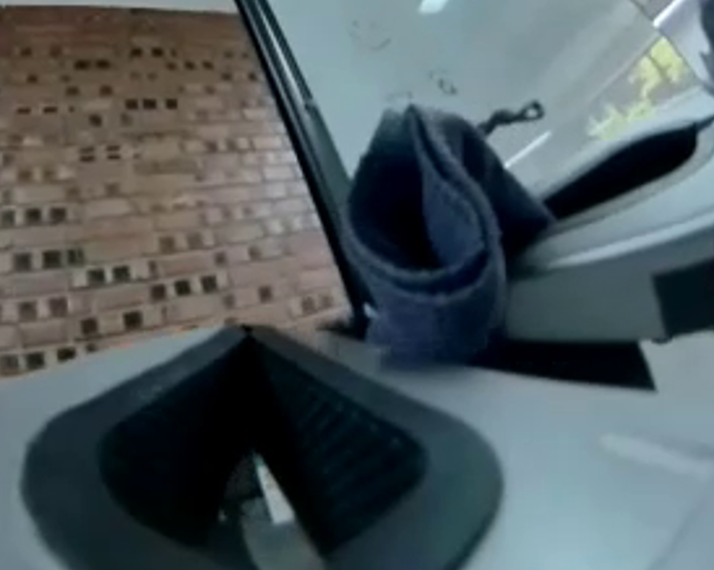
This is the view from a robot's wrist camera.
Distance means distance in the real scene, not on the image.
the point at (280, 352) ↔ the point at (155, 238) distance:
0.962 m
the point at (87, 149) distance to camera:
0.849 m
the point at (147, 32) to the point at (48, 167) depth separation:
0.239 m
shallower of the point at (152, 100) and the point at (69, 121):
the point at (69, 121)
depth reading for the point at (280, 352):
0.105 m
